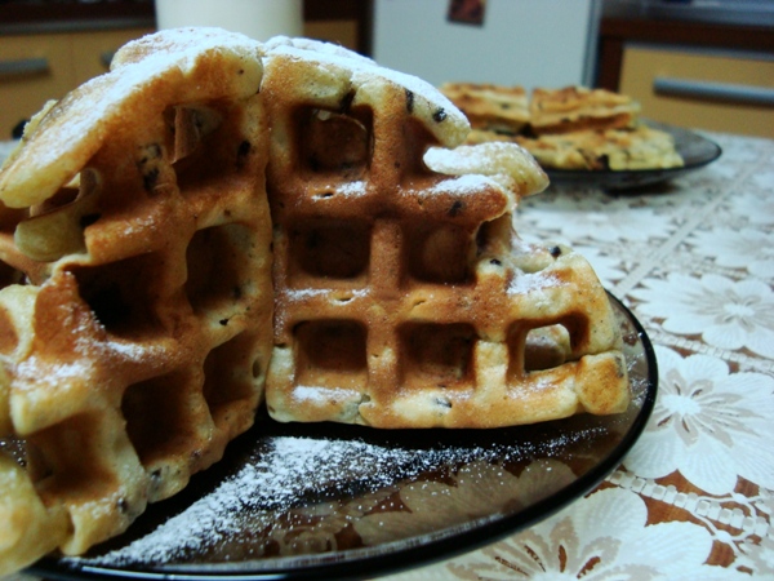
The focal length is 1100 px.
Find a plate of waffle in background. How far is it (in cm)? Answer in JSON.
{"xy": [582, 134], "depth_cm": 74.0}
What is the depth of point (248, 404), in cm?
41.8
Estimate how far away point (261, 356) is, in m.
0.422
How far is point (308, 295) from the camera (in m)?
0.424
